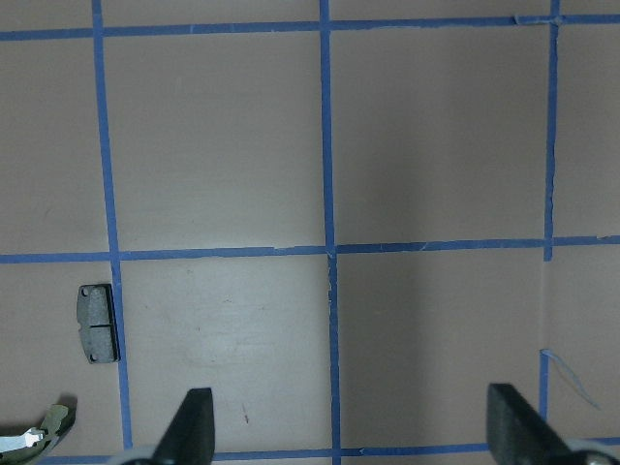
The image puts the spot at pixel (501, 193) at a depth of 19.5in.
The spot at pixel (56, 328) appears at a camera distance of 19.9in.
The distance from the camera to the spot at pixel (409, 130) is 19.2in.
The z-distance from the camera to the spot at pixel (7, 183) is 19.2in.
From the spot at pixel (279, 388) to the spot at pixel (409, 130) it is 12.8in.
